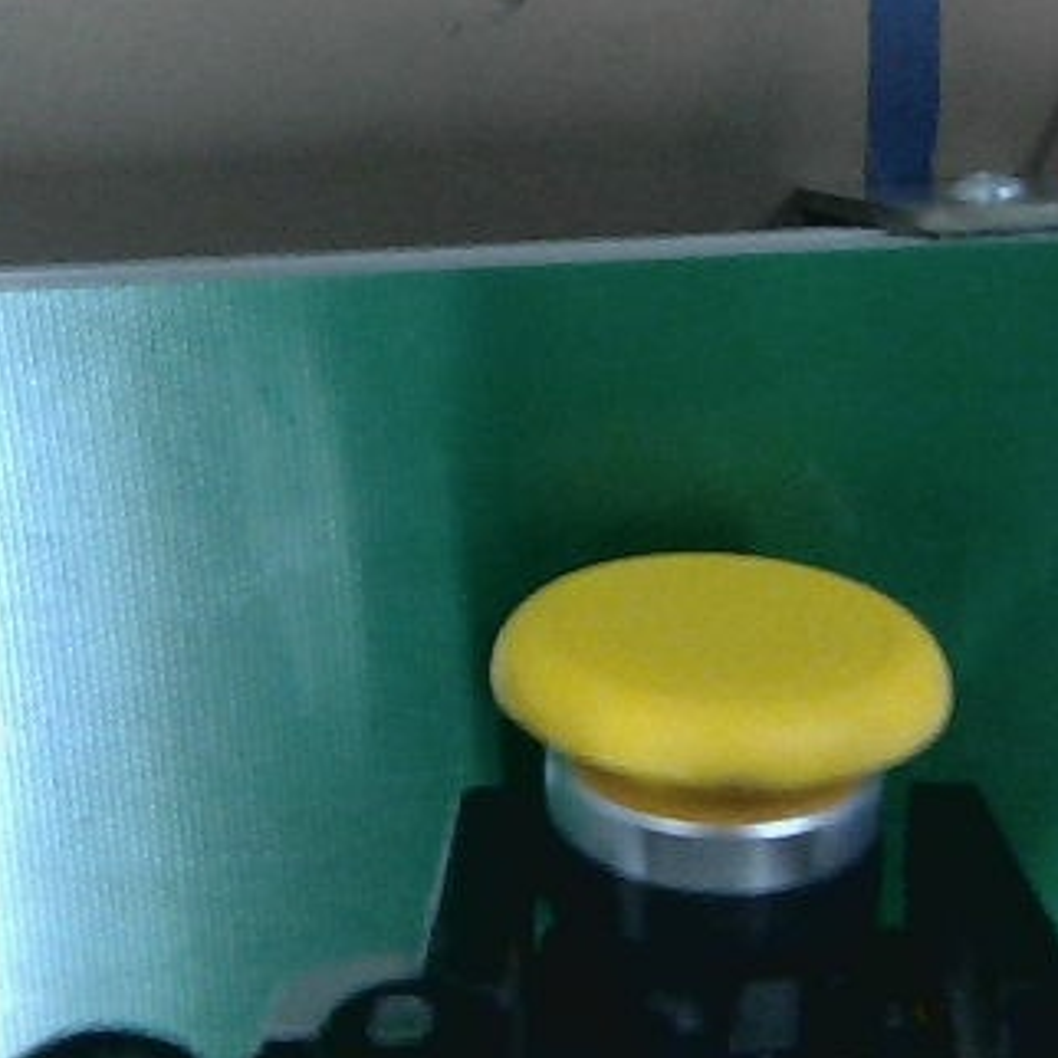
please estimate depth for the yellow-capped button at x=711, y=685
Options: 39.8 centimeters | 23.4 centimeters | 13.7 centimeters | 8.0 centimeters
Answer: 13.7 centimeters
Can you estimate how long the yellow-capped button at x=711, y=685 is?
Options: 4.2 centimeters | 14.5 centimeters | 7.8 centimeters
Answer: 4.2 centimeters
